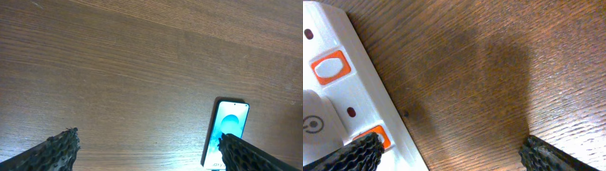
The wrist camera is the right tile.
The side of the gripper that the socket at x=335, y=102 is on is the left.
In the wrist view, the vertical jog that puts the tool tip in line with the socket at x=335, y=102 is 2 centimetres up.
Along where the gripper points, the separation between its tips and the socket at x=335, y=102 is 1 centimetre.
